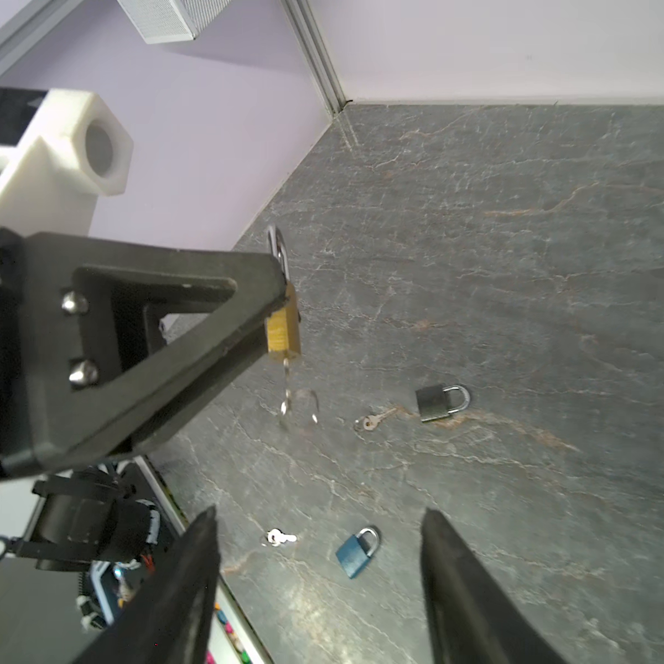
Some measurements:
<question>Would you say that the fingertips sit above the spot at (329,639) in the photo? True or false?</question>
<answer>True</answer>
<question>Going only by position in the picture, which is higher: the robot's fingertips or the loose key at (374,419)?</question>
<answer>The loose key at (374,419)</answer>
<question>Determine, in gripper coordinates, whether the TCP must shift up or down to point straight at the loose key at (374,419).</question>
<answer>Down</answer>
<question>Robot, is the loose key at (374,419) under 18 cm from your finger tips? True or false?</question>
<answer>False</answer>
